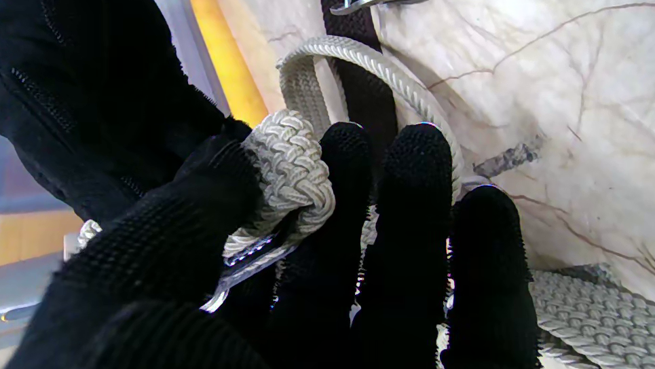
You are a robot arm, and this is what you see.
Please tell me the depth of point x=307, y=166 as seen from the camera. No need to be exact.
4 in.
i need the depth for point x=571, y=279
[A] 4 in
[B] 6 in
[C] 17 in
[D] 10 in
B
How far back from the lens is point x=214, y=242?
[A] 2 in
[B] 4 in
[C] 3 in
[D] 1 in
C
